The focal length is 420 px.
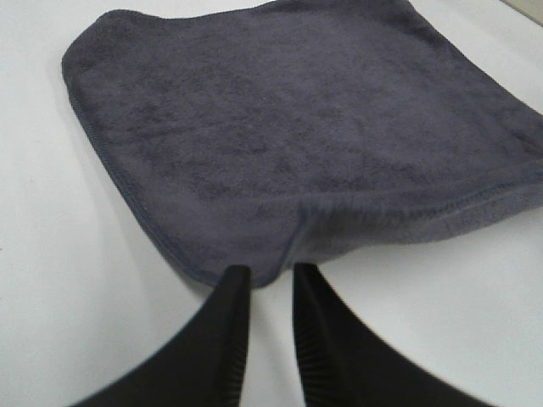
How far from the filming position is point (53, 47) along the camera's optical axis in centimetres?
31.4

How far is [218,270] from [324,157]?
114 millimetres

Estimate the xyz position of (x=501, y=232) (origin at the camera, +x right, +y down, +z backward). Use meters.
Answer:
(0.150, 0.031, -0.274)

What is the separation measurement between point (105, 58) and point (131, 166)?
101 millimetres

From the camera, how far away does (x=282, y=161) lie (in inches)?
10.90

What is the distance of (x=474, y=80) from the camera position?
15.01 inches

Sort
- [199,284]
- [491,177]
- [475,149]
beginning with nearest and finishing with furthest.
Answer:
[199,284]
[491,177]
[475,149]

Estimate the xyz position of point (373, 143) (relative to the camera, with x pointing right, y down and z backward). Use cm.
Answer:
(7.5, -3.0, -30.2)

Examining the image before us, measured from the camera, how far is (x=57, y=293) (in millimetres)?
200

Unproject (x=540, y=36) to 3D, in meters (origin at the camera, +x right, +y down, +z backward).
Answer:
(0.302, -0.166, -0.470)

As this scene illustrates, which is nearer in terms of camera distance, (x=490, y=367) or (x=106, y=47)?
(x=490, y=367)

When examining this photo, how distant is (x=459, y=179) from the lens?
0.939 ft

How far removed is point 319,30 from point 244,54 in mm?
91

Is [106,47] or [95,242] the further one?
[106,47]

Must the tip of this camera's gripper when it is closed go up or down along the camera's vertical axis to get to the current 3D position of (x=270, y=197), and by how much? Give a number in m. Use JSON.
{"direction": "up", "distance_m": 0.024}

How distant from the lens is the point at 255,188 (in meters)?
0.258

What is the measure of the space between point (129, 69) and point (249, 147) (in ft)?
0.354

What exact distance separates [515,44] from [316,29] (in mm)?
221

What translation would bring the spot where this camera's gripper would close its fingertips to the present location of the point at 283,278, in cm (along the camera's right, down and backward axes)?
(0.8, 1.9, -10.4)

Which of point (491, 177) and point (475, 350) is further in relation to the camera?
point (491, 177)

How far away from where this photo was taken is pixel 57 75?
29.5 cm

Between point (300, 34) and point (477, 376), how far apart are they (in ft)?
0.988

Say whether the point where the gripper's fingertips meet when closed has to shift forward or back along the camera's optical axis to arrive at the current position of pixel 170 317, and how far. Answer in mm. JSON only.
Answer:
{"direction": "forward", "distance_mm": 81}

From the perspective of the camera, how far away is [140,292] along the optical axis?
20.7 cm

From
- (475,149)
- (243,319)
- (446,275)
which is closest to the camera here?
(243,319)

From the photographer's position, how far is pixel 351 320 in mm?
87

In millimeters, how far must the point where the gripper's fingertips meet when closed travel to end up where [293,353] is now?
95
